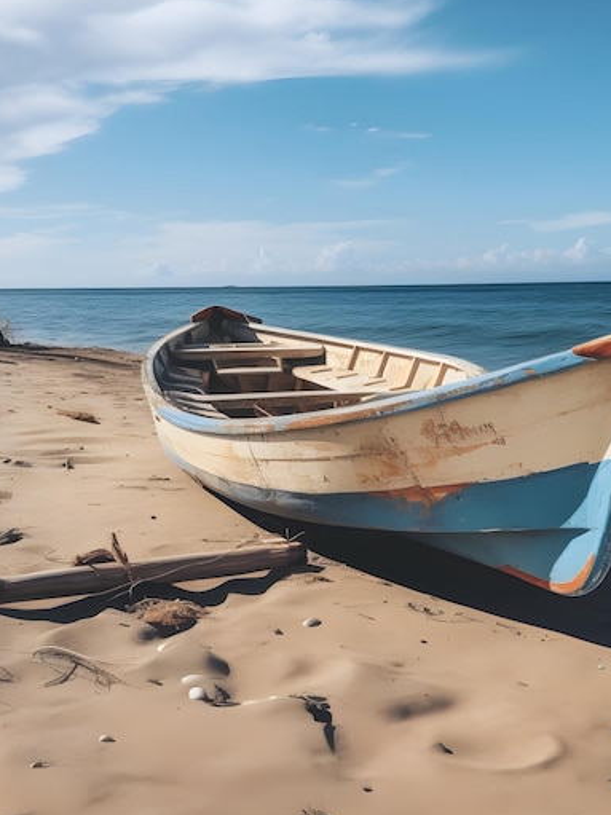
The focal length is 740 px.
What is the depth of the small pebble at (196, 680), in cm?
275.4
